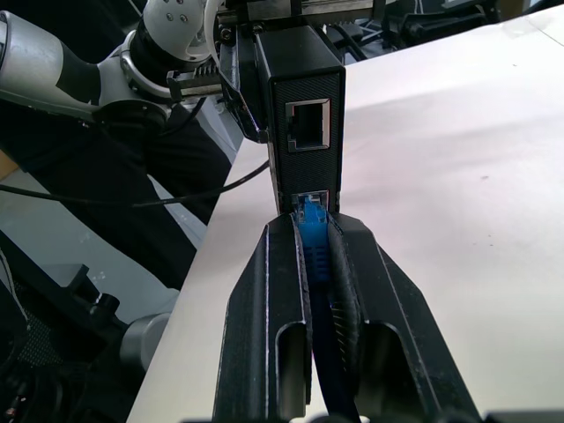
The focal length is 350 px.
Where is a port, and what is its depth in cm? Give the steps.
Pixel: (308, 118)
Edges: (286, 126), (329, 124)
Size in pixels = √((329 − 286)² + (126 − 124)²) = 43 px
Physical size ≈ 1.2 cm
Depth = focal length × physical size / size in pixels = 350 × 1.2 / 43 = 9.8 cm
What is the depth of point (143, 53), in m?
0.272
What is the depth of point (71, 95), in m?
0.286
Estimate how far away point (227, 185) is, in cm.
33.3
